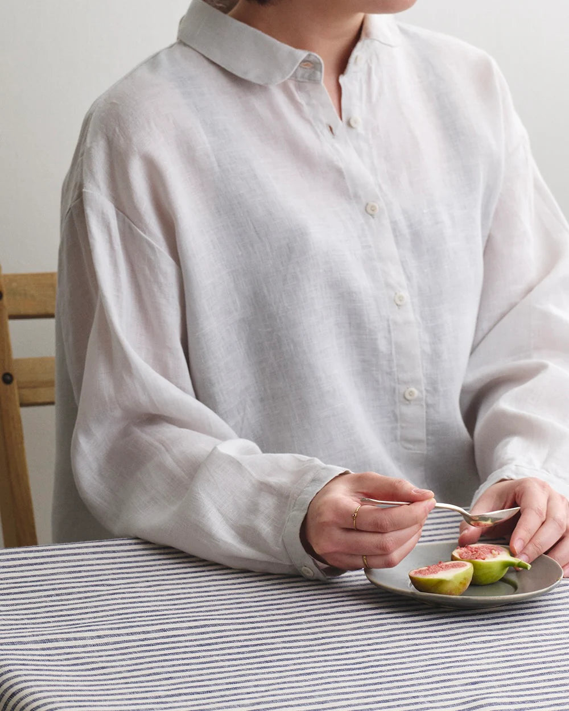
Which object is longer along its longest side, the gray plate near (472, 594) or the fig near (488, 562)?
=> The gray plate
